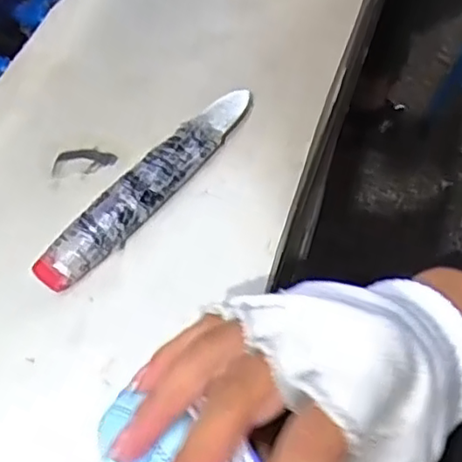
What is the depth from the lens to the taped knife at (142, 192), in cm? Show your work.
Edges: (45, 286), (245, 89)
Actual size across the view ≈ 17.0 cm
Size in the image = √((245 − 45)² + (286 − 89)²) = 281 px
Focal length ≈ 630 px
Depth = focal length × actual size / size in the image = 630 × 17.0 / 281 = 38.1 cm
